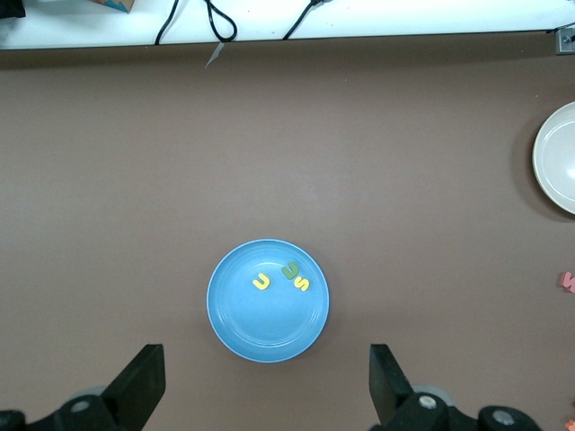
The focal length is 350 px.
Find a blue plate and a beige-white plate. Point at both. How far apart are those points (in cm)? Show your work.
Blue plate: pixel (265, 328), depth ≈ 57.4 cm
Beige-white plate: pixel (552, 171), depth ≈ 57.9 cm
Difference across the image ≈ 54.7 cm
Depth difference = 57.9 - 57.4 = 0.5 cm
Total distance = √(difference across the image² + depth difference²) = √(54.7² + 0.5²) = 54.7 cm
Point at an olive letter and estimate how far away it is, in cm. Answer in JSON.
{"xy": [289, 270], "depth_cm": 57.9}
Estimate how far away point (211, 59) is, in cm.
61.5
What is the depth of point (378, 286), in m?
0.581
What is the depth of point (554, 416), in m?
0.560
